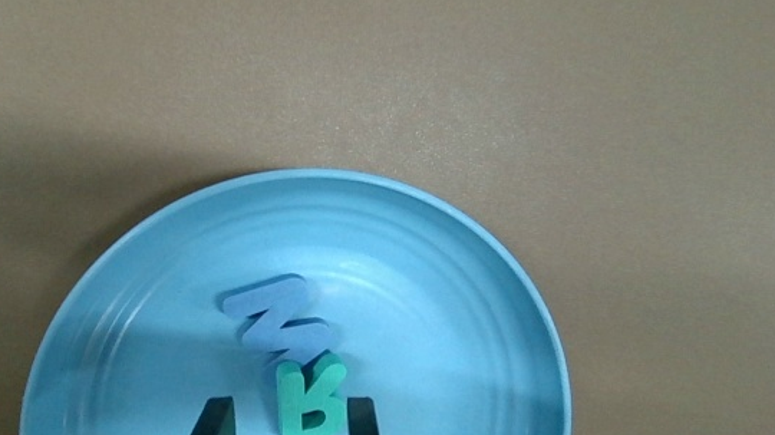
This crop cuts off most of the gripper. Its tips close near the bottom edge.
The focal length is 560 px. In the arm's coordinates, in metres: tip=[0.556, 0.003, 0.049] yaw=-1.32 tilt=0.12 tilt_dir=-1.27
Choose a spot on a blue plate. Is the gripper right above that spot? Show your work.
Blue plate: at (447, 336)
Where the gripper would land: (284, 371)
Gap right in the picture ≈ 0.064 m
Gap up in the picture ≈ 0.009 m
Picture right, in the arm's axes = (cos(yaw), sin(yaw)) = (cos(-1.32), sin(-1.32)) = (0.248, -0.969)
Picture up, in the arm's axes = (-sin(yaw), cos(yaw)) = (0.969, 0.248)
Move = gap right × picture right + gap up × picture up = 0.064 × (0.248, -0.969) + 0.009 × (0.969, 0.248) = (0.025, -0.060) m
Target = tip + move = (0.556, 0.003) + (0.025, -0.060) = (0.581, -0.057) m
Length of the move = √(0.025² + (-0.060)²) = 0.065 m
Lined up (within 0.02 m)? 0.065 ≥ 0.02, so no
